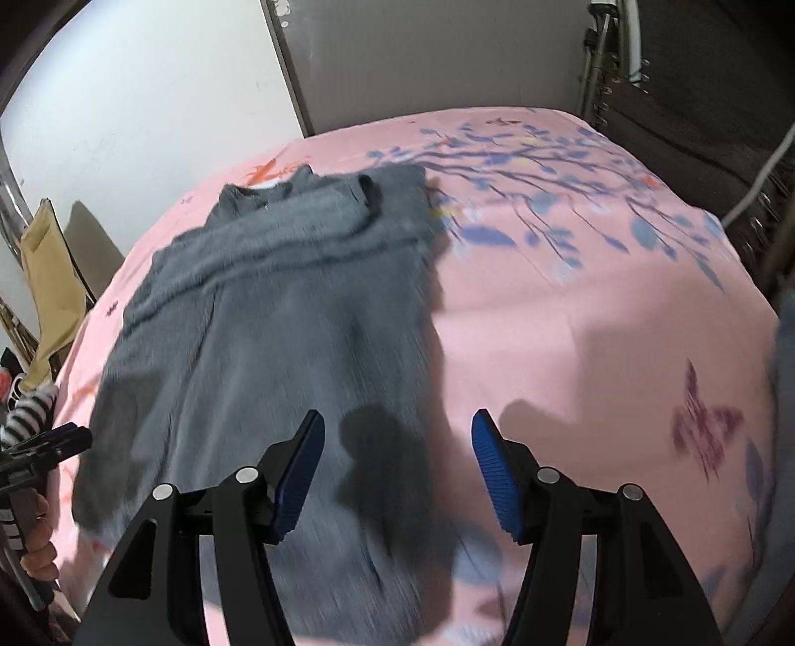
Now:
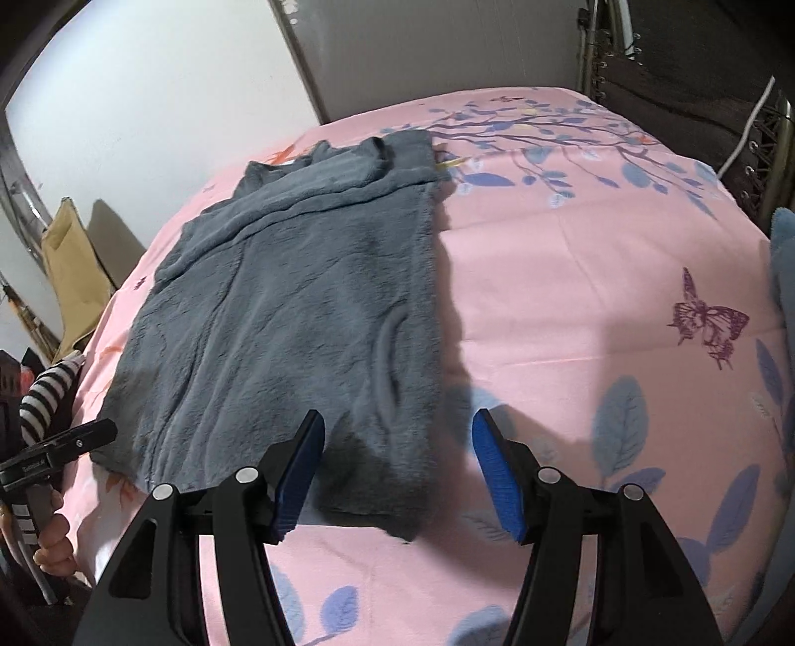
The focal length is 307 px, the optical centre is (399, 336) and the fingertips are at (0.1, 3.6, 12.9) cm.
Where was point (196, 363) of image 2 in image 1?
[170, 443]
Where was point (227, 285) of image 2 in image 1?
[197, 348]
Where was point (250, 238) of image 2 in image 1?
[220, 290]
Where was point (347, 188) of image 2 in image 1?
[328, 239]
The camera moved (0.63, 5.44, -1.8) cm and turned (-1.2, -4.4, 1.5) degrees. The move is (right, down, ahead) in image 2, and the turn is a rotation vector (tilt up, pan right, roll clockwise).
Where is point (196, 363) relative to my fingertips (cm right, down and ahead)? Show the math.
Same point in image 1: (170, 443)
Lens distortion: too large to triangulate
Depth by eye: about 18.8 cm
Right of the camera: about -14.9 cm
Down from the camera: about 1.9 cm
From the fingertips = (right, down, depth) - fingertips = (-14.9, 1.9, 18.8) - (0.1, 3.6, 12.9) = (-15.0, -1.7, 5.9) cm
Between the fingers? no
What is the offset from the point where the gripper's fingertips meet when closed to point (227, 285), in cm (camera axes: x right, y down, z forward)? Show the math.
Same point in image 1: (197, 348)
Lens distortion: too large to triangulate
Depth by eye: about 23.3 cm
Right of the camera: about -14.9 cm
Down from the camera: about -4.4 cm
From the fingertips = (right, down, depth) - fingertips = (-14.9, -4.4, 23.3) - (0.1, 3.6, 12.9) = (-15.0, -8.0, 10.4) cm
Between the fingers? no
